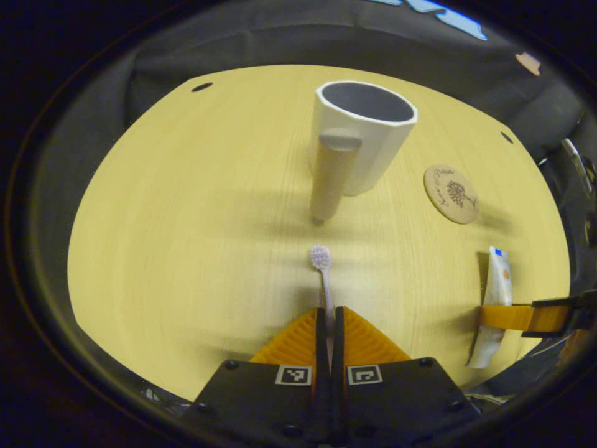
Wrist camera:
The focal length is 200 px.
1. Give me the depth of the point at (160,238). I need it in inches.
Around 7.5 in.
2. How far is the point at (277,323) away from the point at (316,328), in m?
Around 0.058 m.
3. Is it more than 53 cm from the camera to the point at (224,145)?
no
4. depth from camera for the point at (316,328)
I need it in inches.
Looks like 4.3 in.
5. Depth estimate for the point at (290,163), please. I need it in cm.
It's roughly 22.7 cm from the lens.
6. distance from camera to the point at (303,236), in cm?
It's roughly 18.8 cm from the lens.
